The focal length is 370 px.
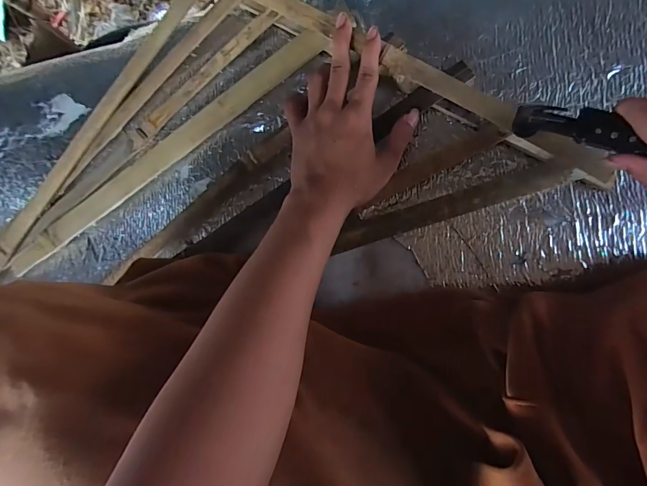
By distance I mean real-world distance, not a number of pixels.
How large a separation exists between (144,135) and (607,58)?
0.49 m

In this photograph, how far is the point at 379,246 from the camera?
37.5 cm

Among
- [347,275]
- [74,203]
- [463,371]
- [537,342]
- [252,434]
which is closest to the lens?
[252,434]

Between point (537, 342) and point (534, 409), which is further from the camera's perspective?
point (537, 342)

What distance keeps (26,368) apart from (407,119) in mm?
345

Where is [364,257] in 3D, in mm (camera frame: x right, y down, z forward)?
(44, 14, 379)

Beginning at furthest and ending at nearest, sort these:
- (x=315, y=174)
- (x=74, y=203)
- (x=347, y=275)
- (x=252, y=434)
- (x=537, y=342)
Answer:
(x=74, y=203) > (x=347, y=275) > (x=315, y=174) > (x=537, y=342) > (x=252, y=434)

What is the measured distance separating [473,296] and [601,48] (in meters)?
0.26

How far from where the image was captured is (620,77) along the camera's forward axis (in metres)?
0.31

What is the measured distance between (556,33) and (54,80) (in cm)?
58.2

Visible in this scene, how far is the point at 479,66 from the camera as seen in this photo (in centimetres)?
34.3

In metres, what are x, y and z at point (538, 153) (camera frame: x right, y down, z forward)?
(0.202, -0.084, 0.326)

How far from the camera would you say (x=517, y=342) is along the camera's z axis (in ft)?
0.88

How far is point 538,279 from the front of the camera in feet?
1.10

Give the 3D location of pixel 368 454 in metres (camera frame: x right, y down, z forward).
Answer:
(0.034, 0.154, 0.280)

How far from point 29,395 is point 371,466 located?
22.9cm

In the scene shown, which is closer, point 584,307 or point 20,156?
point 584,307

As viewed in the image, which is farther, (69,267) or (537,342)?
(69,267)

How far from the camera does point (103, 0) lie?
1.23 m

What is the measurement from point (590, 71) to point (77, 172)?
0.57 metres

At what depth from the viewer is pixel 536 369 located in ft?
0.82

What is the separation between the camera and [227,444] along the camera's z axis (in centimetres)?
21.3

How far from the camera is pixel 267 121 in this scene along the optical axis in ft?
1.33
